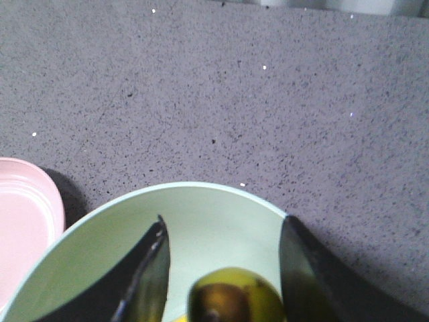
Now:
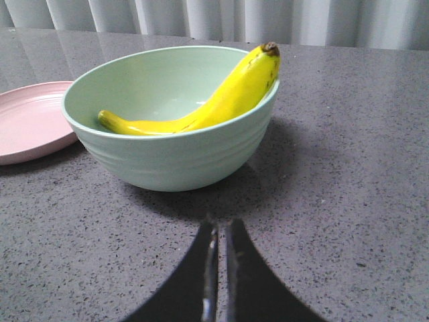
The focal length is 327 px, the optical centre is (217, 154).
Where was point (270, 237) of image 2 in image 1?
out of view
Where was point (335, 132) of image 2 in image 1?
out of view
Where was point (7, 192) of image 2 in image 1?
out of view
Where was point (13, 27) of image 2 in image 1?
out of view
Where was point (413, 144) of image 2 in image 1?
out of view
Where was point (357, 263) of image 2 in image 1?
out of view
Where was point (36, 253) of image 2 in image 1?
out of view
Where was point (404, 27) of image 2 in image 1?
out of view
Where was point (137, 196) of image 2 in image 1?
out of view
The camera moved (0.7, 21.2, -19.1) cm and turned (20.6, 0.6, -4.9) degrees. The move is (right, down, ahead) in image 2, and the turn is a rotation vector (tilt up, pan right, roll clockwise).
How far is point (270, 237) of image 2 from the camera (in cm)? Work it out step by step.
In image 1: out of view, so can't triangulate
Depth ~ 26.6 cm
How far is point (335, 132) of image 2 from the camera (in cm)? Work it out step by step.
In image 1: out of view, so can't triangulate
Depth ~ 38.5 cm
